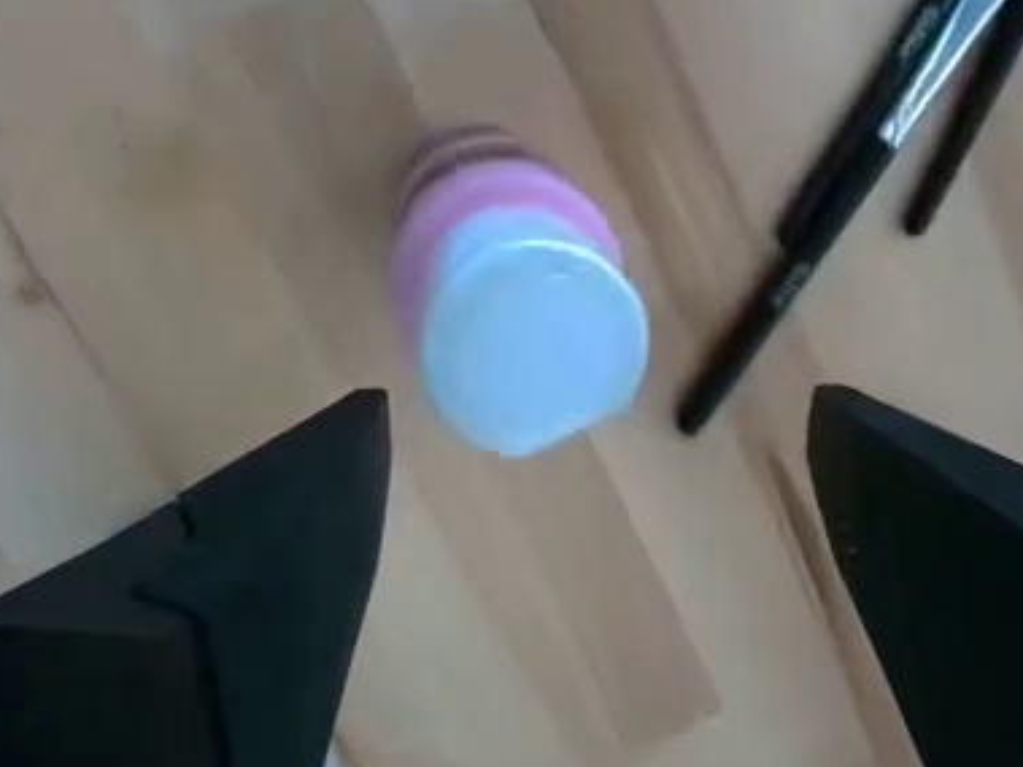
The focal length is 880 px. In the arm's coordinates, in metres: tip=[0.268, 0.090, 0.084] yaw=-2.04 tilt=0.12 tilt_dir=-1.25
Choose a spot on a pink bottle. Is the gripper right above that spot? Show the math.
Pink bottle: pixel (519, 322)
Where the gripper would land: (549, 250)
Gap right in the image ≈ -0.014 m
Gap up in the image ≈ 0.016 m (measured parallel to the ground, though from here the point appears below the landing spot)
Image right, in the arm's axes = (cos(yaw), sin(yaw)) = (cos(-2.04), sin(-2.04)) = (-0.452, -0.892)
Image up, in the arm's axes = (-sin(yaw), cos(yaw)) = (0.892, -0.452)
Move = gap right * image right + gap up * image up = -0.014 * (-0.452, -0.892) + 0.016 * (0.892, -0.452) = (0.021, 0.005) m
Target = tip + move = (0.268, 0.090) + (0.021, 0.005) = (0.289, 0.095) m
Length of the move = sqrt(0.021^2 + 0.005^2) = 0.022 m
Lined up (within 0.02 m)? 0.022 >= 0.02, so no
